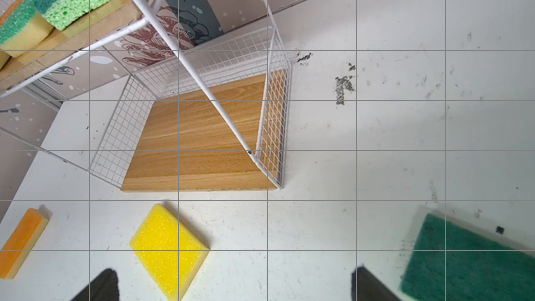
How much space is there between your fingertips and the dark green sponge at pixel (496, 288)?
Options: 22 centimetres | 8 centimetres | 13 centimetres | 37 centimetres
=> 22 centimetres
